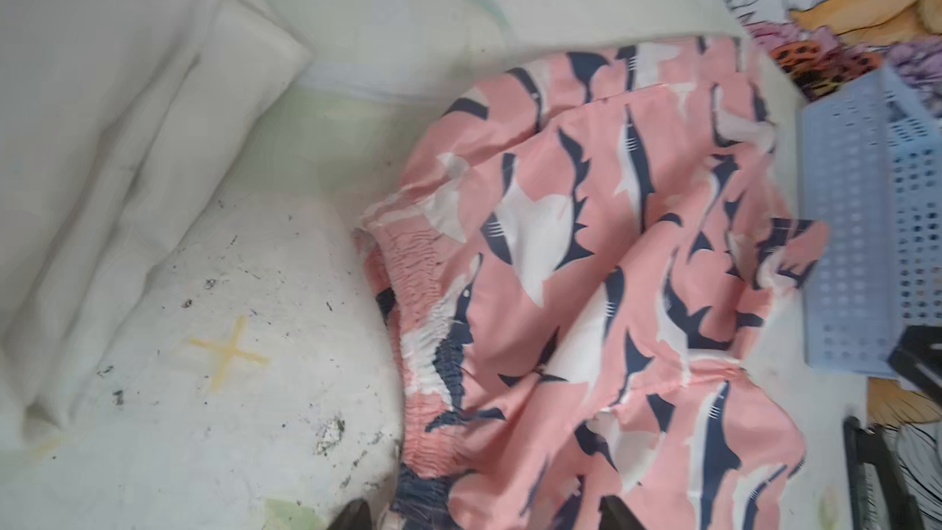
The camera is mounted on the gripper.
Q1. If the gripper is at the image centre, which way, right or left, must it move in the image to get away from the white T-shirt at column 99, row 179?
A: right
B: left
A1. A

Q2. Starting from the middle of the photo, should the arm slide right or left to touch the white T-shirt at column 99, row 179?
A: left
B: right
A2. A

